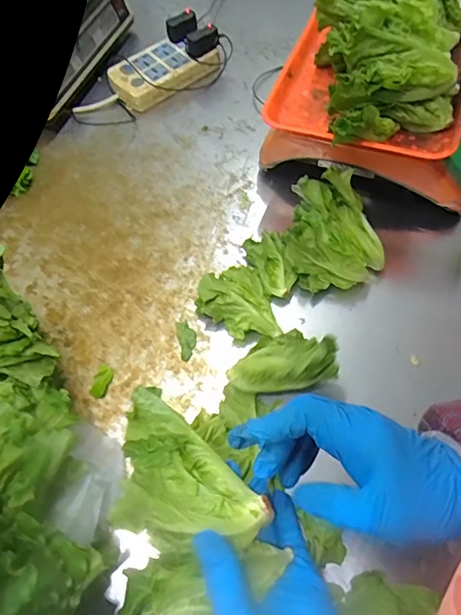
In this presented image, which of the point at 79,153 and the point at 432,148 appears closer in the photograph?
the point at 432,148

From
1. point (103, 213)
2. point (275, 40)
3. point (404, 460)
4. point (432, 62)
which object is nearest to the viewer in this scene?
point (404, 460)

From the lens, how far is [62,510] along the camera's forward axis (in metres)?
0.432

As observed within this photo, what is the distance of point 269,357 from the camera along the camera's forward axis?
49.4cm

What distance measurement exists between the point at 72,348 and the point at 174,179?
29.6 cm

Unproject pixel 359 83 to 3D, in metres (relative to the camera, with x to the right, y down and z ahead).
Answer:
(0.141, -0.247, 0.513)

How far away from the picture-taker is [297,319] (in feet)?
1.895

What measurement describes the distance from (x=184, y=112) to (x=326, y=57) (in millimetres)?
261

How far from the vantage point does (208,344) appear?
565mm

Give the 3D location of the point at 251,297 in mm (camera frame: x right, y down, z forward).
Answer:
(25, -12, 554)

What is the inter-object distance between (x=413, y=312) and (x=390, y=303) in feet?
0.097

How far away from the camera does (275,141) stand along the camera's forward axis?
633 mm

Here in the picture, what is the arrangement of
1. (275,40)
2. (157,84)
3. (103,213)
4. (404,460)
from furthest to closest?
(275,40)
(157,84)
(103,213)
(404,460)

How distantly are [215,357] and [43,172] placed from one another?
0.419 meters

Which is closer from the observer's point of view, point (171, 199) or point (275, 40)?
point (171, 199)

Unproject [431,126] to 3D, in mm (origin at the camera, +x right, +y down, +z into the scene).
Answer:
(233, -210, 540)

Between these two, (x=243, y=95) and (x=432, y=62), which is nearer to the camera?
(x=432, y=62)

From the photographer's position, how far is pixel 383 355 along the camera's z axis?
0.551m

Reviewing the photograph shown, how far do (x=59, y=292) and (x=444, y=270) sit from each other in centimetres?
53.6

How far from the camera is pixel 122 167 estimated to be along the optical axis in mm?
720

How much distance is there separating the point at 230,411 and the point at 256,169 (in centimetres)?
37.2

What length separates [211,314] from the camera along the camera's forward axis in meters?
0.562

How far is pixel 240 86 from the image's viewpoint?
0.794 m
